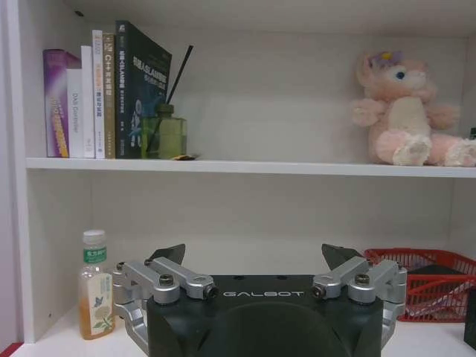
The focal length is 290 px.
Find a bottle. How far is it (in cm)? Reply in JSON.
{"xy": [97, 317], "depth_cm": 55.5}
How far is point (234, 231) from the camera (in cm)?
77.4
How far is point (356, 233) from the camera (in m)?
0.785
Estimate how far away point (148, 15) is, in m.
0.660
